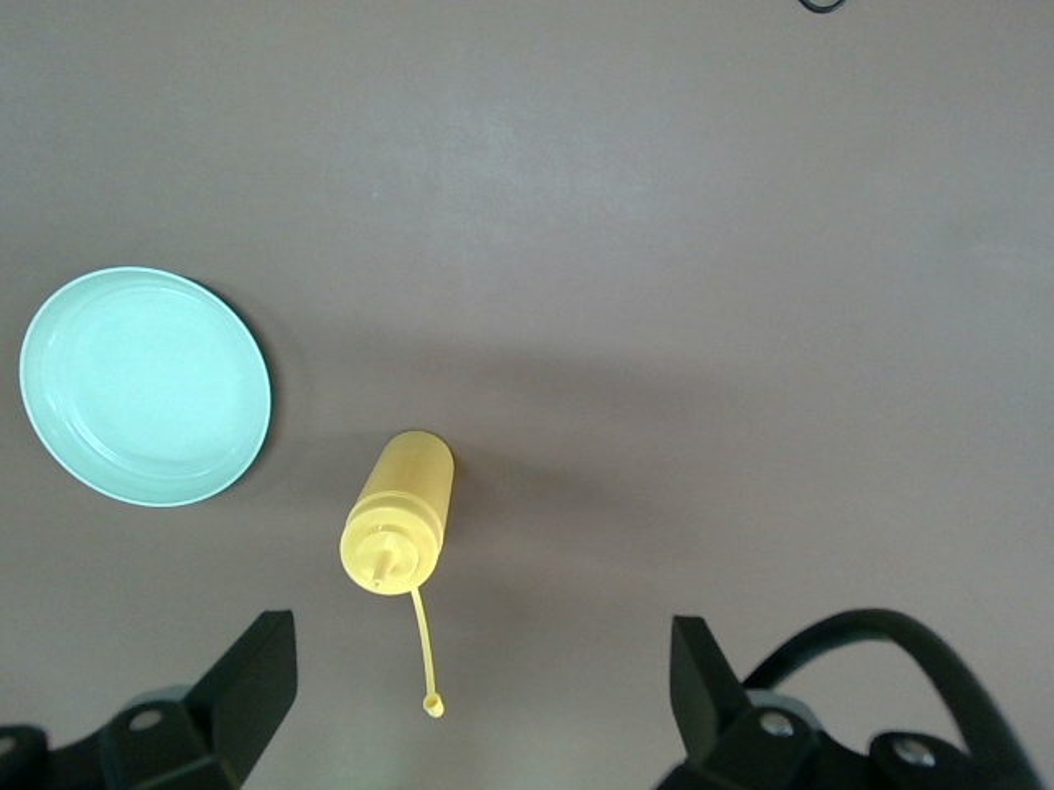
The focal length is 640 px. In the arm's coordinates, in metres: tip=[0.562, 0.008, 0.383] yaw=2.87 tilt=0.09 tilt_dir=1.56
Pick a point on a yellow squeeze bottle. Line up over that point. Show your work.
Yellow squeeze bottle: pixel (397, 519)
Going straight down, the gripper lands at: (503, 378)
Offset right in the picture ≈ -0.068 m
Offset up in the picture ≈ -0.066 m
Picture right, in the arm's axes = (cos(yaw), sin(yaw)) = (cos(2.87), sin(2.87)) = (-0.963, 0.268)
Picture up, in the arm's axes = (-sin(yaw), cos(yaw)) = (-0.268, -0.963)
Move = offset right * picture right + offset up * picture up = -0.068 * (-0.963, 0.268) + (-0.066) * (-0.268, -0.963) = (0.083, 0.045) m
New position = tip + move = (0.562, 0.008) + (0.083, 0.045) = (0.645, 0.053) m
Distance to move = sqrt(0.083^2 + 0.045^2) = 0.094 m
Lined up before moving (within 0.02 m)? 0.094 >= 0.02, so no
